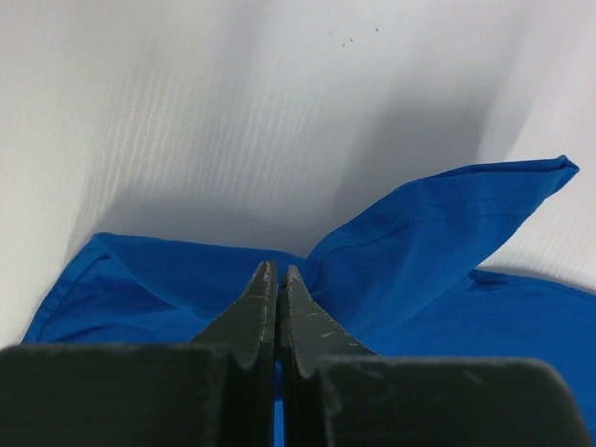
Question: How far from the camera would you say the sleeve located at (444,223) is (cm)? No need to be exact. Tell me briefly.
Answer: Around 20 cm.

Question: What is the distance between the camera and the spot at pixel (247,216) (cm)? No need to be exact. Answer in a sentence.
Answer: I'd estimate 24 cm.

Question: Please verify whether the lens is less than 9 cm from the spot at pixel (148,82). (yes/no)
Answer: no

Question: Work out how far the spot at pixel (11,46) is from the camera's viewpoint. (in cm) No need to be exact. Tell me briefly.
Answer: About 20 cm from the camera.

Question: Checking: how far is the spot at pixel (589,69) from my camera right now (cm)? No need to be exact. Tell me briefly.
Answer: About 23 cm from the camera.

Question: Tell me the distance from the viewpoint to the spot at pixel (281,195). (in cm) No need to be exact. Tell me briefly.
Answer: About 23 cm from the camera.

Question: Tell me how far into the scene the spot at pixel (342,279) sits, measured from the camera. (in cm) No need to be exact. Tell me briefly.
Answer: 22 cm from the camera.

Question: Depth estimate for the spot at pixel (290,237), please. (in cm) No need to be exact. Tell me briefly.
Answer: 24 cm from the camera.

